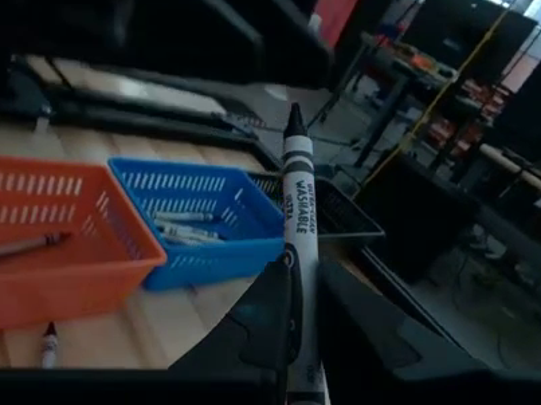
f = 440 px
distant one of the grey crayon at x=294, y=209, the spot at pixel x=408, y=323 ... The grey crayon at x=294, y=209
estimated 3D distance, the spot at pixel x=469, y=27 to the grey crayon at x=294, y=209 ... 291 centimetres
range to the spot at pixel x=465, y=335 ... 227 centimetres
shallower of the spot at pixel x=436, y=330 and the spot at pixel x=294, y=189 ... The spot at pixel x=294, y=189
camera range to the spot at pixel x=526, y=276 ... 267 centimetres
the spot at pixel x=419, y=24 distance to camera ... 283 centimetres
